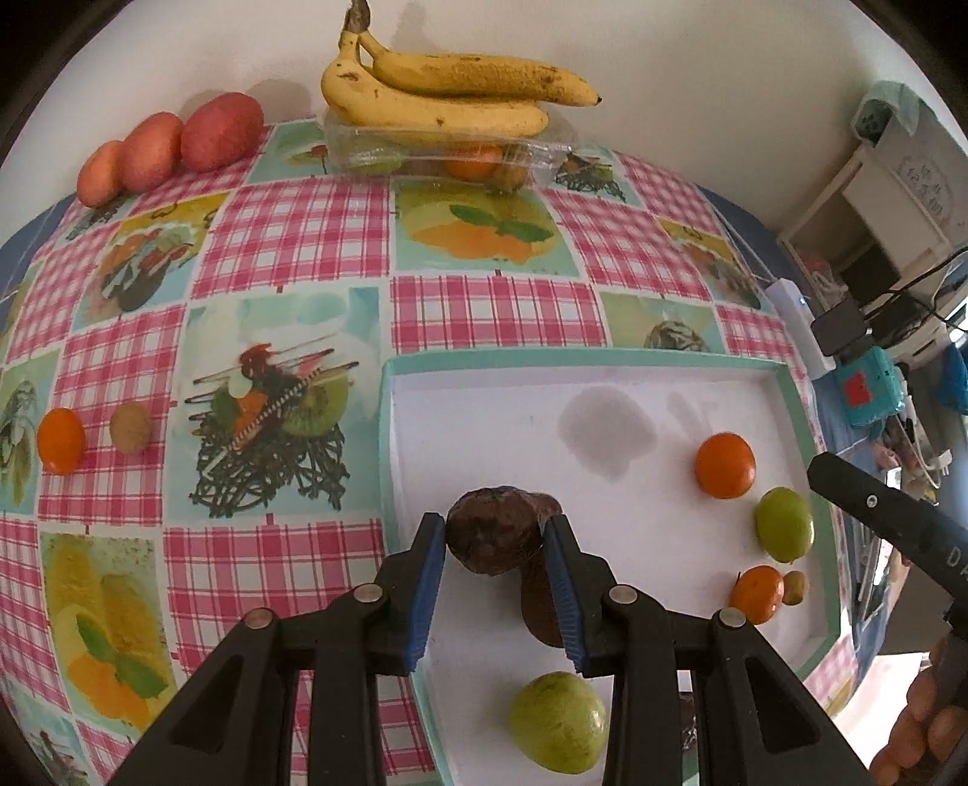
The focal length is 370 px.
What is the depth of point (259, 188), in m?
0.193
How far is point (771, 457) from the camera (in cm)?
21.8
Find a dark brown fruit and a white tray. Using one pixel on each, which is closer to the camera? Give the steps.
Dark brown fruit: at (492, 533), depth ≈ 11.0 cm
White tray: at (465, 421), depth ≈ 16.7 cm
Depths: 11.0 < 16.7
Closer: dark brown fruit
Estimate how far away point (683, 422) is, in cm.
20.2
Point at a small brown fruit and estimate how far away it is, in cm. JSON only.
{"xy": [791, 585], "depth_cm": 16.9}
